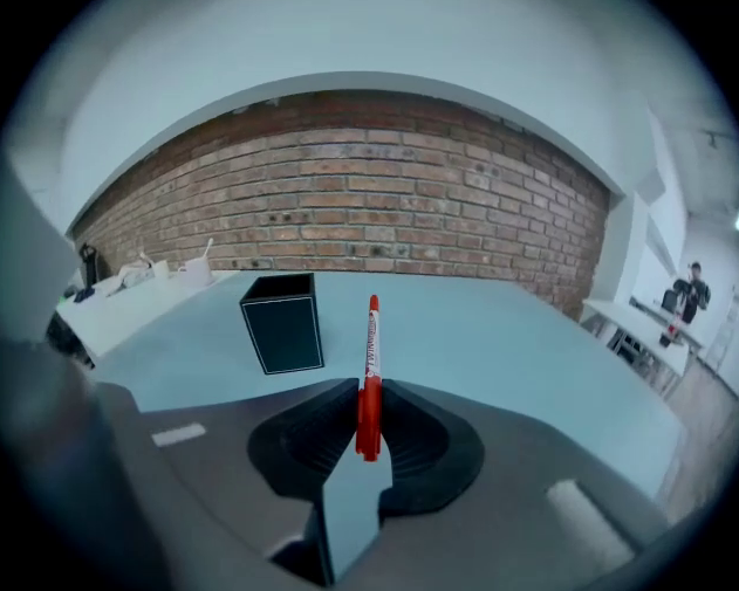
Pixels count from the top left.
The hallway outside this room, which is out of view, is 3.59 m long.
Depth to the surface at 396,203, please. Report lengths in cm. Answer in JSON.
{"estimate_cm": 57.0}
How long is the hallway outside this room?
The hallway is 3.59 m long.
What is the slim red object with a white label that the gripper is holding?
A red marker pen
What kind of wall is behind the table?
The wall behind the table is made of reddish-brown bricks.
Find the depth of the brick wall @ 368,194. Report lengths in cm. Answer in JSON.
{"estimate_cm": 55.8}
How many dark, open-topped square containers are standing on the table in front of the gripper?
There is one dark, open-topped container on the table.
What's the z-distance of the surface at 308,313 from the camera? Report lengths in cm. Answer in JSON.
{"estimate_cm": 19.9}
